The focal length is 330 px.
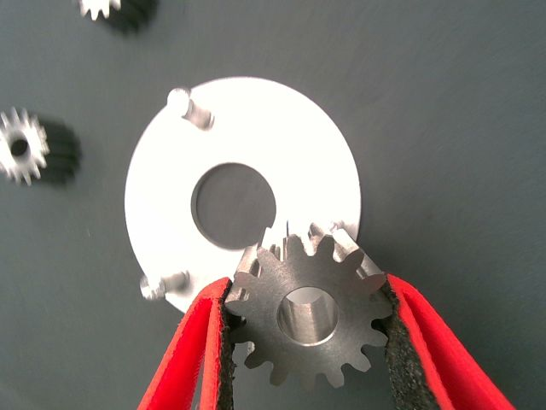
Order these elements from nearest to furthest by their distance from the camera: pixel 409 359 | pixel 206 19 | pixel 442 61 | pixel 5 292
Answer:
1. pixel 409 359
2. pixel 442 61
3. pixel 206 19
4. pixel 5 292

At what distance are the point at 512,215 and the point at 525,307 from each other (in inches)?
1.77

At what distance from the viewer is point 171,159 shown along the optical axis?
0.625 feet

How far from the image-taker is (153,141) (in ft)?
0.633

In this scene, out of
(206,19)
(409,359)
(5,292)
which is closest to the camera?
(409,359)

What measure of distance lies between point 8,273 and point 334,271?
0.258m

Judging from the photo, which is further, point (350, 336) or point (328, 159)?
point (328, 159)

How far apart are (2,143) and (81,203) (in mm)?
55

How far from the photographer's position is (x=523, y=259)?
157 millimetres

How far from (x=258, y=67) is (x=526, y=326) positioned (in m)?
0.190

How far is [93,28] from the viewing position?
208 millimetres

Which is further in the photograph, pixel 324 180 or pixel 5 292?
pixel 5 292

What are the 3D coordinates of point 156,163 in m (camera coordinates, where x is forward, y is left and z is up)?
(0.193, 0.070, 0.028)

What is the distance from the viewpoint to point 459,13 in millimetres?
159

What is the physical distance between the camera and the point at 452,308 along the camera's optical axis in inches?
6.48

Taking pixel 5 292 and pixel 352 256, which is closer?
pixel 352 256

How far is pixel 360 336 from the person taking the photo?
0.080 m

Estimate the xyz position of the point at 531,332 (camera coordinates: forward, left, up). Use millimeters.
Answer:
(157, -123, -58)

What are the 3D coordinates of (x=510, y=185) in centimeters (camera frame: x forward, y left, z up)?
(15.7, -11.3, 1.2)

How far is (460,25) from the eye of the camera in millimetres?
159

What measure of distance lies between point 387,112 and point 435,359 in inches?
5.10

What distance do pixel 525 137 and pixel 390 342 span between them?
5.30 inches

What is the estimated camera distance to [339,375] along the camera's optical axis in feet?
0.268
